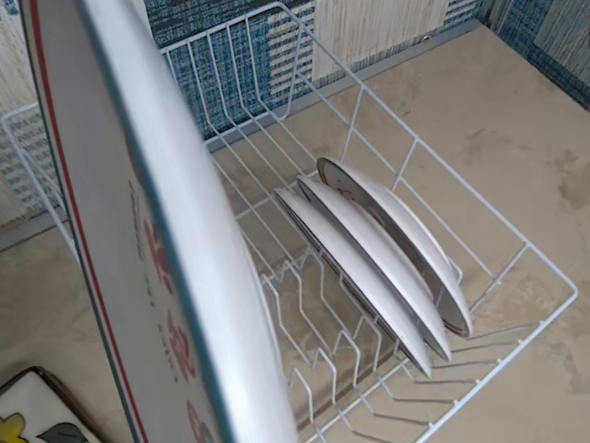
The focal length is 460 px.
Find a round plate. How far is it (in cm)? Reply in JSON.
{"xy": [369, 194], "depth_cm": 33.2}
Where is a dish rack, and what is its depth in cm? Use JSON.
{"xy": [283, 106], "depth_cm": 63.2}
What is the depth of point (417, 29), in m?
0.710
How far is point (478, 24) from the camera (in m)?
0.741
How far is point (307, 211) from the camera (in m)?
0.326
